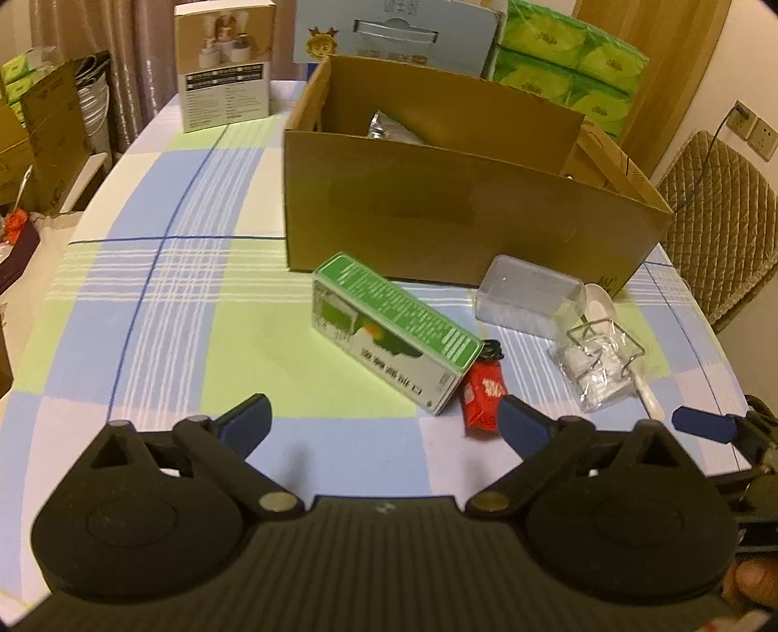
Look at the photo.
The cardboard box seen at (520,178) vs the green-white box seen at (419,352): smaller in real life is the green-white box.
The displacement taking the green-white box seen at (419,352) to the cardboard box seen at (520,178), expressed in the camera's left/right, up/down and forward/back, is 0.072 m right, 0.114 m up and 0.016 m forward.
